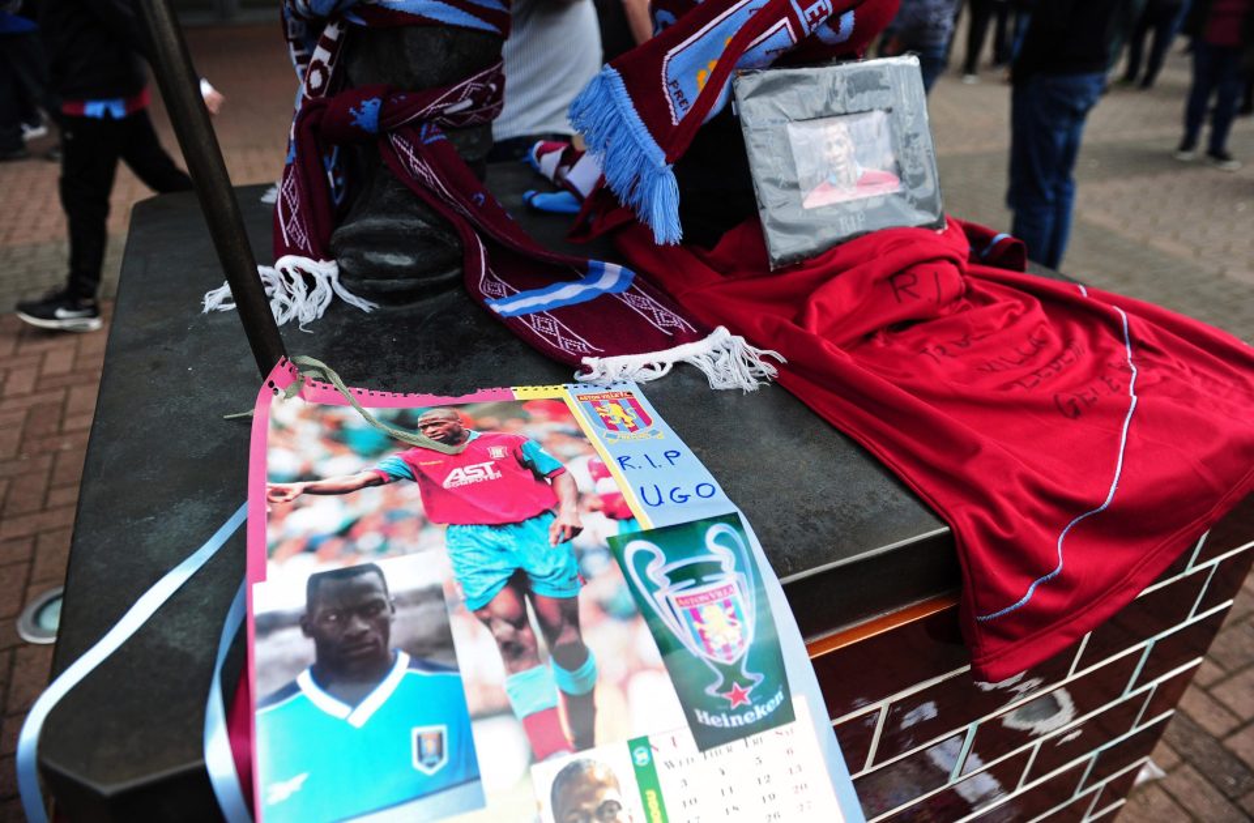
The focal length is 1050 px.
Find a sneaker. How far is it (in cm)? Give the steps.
Location: (62, 312)
Edge pixels: (17, 308), (99, 316)
Apparent size = sqrt((99 - 17)**2 + (316 - 308)**2) = 82 px
True size ~ 29.6 cm
Depth = focal length * true size / apparent size = 1050 * 29.6 / 82 = 379.0 cm
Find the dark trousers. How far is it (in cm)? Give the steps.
Location: (98, 183)
Edge pixels: (69, 291), (139, 111)
Apparent size = sqrt((139 - 69)**2 + (291 - 111)**2) = 193 px
True size ~ 64.3 cm
Depth = focal length * true size / apparent size = 1050 * 64.3 / 193 = 349.8 cm
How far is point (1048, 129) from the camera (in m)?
3.451
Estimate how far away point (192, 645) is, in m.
1.198
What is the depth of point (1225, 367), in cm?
171.8
